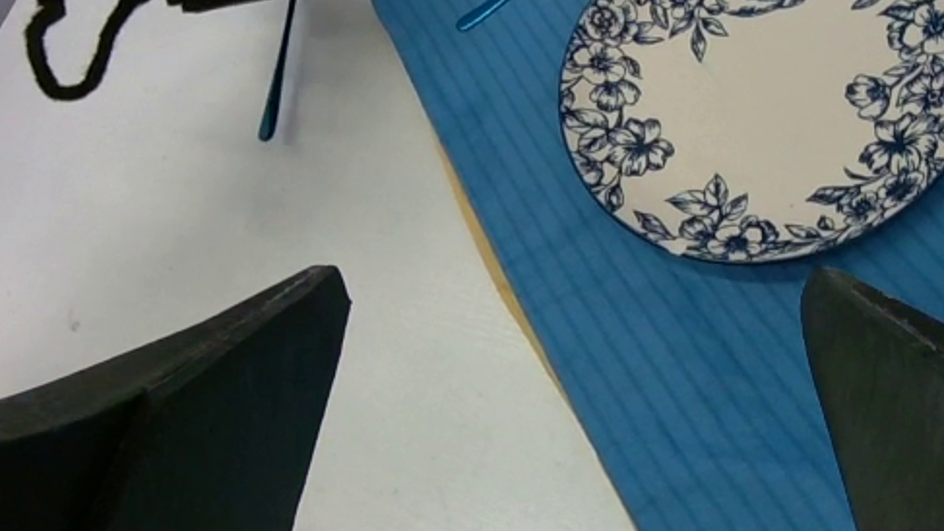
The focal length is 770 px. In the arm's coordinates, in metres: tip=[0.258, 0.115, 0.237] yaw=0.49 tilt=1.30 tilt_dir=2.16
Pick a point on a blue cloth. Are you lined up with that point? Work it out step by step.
Blue cloth: at (677, 355)
Going straight down, the gripper lands at: (748, 417)
Offset right in the image: about -0.031 m
Offset up in the image: about 0.029 m
Image right, in the arm's axes = (cos(yaw), sin(yaw)) = (cos(0.49), sin(0.49)) = (0.882, 0.471)
Image up, in the arm's axes = (-sin(yaw), cos(yaw)) = (-0.471, 0.882)
Move = offset right * image right + offset up * image up = -0.031 * (0.882, 0.471) + 0.029 * (-0.471, 0.882) = (-0.041, 0.011) m
Goal = tip + move = (0.258, 0.115) + (-0.041, 0.011) = (0.217, 0.126) m
Length of the move = sqrt((-0.041)^2 + 0.011^2) = 0.042 m
Lined up (within 0.02 m)? 0.042 >= 0.02, so no
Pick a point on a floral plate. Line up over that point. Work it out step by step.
Floral plate: at (776, 68)
Going straight down, the gripper lands at: (748, 417)
Offset right in the image: about 0.031 m
Offset up in the image: about 0.176 m
Image right, in the arm's axes = (cos(yaw), sin(yaw)) = (cos(0.49), sin(0.49)) = (0.882, 0.471)
Image up, in the arm's axes = (-sin(yaw), cos(yaw)) = (-0.471, 0.882)
Move = offset right * image right + offset up * image up = 0.031 * (0.882, 0.471) + 0.176 * (-0.471, 0.882) = (-0.056, 0.170) m
Goal = tip + move = (0.258, 0.115) + (-0.056, 0.170) = (0.202, 0.285) m
Length of the move = sqrt((-0.056)^2 + 0.170^2) = 0.179 m
Already lined up (within 0.02 m)? 0.179 >= 0.02, so no
